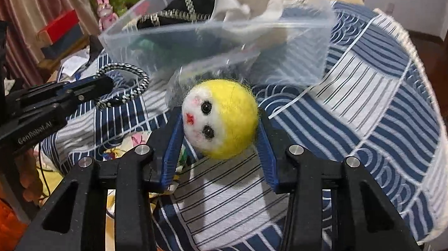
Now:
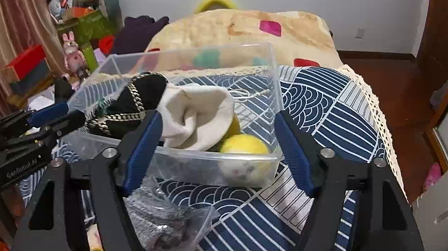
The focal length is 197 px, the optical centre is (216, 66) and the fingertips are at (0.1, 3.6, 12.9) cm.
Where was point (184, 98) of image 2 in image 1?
out of view
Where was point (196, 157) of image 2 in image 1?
[252, 26]
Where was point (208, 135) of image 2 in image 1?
[261, 17]
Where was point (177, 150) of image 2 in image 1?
[236, 21]
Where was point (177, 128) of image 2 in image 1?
[235, 5]
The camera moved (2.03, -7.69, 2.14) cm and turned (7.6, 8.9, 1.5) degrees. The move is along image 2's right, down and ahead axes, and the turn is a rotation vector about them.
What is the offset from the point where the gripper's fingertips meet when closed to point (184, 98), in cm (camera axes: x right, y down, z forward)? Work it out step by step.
In image 1: out of view, so can't triangulate
Estimated depth ≈ 15.8 cm
Right of the camera ≈ -2.7 cm
Down from the camera ≈ 2.7 cm
Offset = (right, down, depth) - fingertips = (-2.7, 2.7, 15.8) - (0.1, 3.6, 12.9) = (-2.8, -0.9, 2.9) cm
Would closing now pinch that exact spot? no
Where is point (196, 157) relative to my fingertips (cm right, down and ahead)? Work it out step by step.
In image 1: (252, 26)
Lens distortion: too large to triangulate
Estimated depth ≈ 12.9 cm
Right of the camera ≈ -1.5 cm
Down from the camera ≈ 6.5 cm
Offset = (right, down, depth) - fingertips = (-1.5, 6.5, 12.9) - (0.1, 3.6, 12.9) = (-1.6, 2.9, 0.0) cm
Would closing now pinch that exact spot? no
